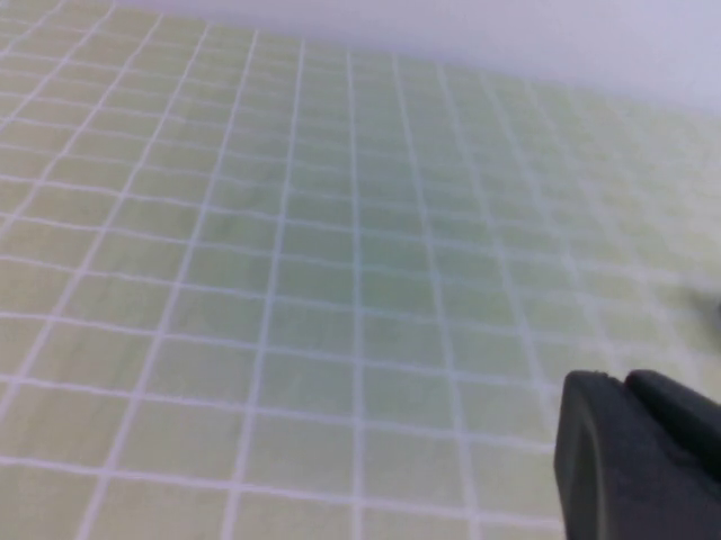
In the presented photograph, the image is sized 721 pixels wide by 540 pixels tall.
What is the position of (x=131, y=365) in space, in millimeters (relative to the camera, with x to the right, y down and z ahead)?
(-98, 38, 299)

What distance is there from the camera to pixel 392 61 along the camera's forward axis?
717 millimetres

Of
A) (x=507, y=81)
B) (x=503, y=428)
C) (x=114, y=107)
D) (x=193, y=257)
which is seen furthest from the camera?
(x=507, y=81)

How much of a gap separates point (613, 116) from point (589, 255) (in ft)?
1.043

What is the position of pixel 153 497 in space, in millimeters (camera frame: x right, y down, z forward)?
(-74, 80, 250)

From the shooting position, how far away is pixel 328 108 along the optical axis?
0.579 m

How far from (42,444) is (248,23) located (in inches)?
22.06

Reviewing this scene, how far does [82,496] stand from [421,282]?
0.721ft

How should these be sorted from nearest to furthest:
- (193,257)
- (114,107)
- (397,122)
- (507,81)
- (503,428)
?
(503,428) → (193,257) → (114,107) → (397,122) → (507,81)

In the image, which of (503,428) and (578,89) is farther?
(578,89)

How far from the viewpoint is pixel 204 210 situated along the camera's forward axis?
41.0 cm

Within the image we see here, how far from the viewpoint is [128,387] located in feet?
0.948

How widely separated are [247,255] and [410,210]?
0.438 ft

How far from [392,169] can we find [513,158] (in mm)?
126

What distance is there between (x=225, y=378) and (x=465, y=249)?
19.8 cm

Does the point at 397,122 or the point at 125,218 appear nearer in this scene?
the point at 125,218

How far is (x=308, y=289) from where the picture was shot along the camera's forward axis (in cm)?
36.9

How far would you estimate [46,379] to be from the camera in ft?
0.928

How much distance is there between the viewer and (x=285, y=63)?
0.647 m

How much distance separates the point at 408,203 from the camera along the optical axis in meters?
0.474

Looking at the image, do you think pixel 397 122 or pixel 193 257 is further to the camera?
pixel 397 122

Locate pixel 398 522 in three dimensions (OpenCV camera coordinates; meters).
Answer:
(0.016, 0.095, 0.265)

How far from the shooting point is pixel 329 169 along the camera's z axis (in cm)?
48.9
